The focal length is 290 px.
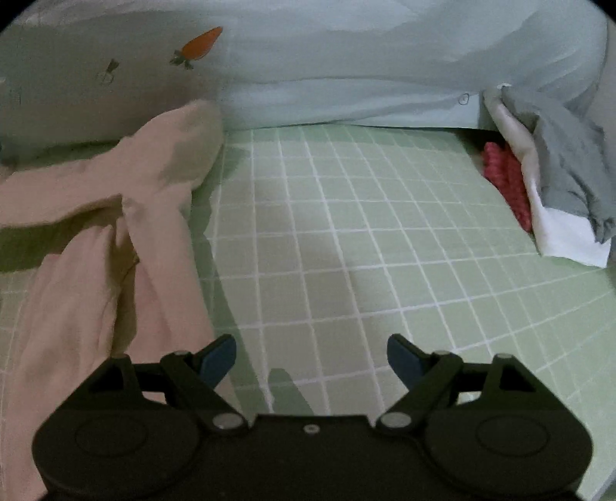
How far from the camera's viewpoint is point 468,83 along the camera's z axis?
1.160ft

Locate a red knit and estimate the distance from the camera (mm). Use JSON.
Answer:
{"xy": [504, 180], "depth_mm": 373}

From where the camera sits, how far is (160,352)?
0.175 meters

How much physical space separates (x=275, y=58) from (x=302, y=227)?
0.216m

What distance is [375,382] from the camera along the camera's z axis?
0.187m

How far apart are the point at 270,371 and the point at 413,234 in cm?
19.8

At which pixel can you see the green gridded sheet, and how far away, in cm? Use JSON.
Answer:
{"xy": [346, 251], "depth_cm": 25.9}

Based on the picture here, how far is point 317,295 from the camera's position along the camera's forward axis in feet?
0.741

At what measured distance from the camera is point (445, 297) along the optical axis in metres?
0.240

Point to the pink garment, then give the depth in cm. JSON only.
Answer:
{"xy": [115, 251], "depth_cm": 19.8}

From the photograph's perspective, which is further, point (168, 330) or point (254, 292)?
point (254, 292)

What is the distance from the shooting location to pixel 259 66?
0.926 ft

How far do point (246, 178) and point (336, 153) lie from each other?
13.2cm

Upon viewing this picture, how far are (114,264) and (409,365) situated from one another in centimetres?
22.5

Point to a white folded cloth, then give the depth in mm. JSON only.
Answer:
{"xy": [558, 231], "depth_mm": 294}

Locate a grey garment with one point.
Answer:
(562,153)

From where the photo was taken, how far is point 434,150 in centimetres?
42.6

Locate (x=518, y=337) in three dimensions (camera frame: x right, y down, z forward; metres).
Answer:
(0.199, 0.070, 0.220)

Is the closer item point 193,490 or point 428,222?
point 193,490

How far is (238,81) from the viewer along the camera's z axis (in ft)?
0.972

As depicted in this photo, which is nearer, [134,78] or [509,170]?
[134,78]

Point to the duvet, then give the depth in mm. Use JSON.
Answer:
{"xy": [346, 77], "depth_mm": 326}

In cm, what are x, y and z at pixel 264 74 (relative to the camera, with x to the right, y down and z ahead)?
(-6.1, -23.9, 29.6)
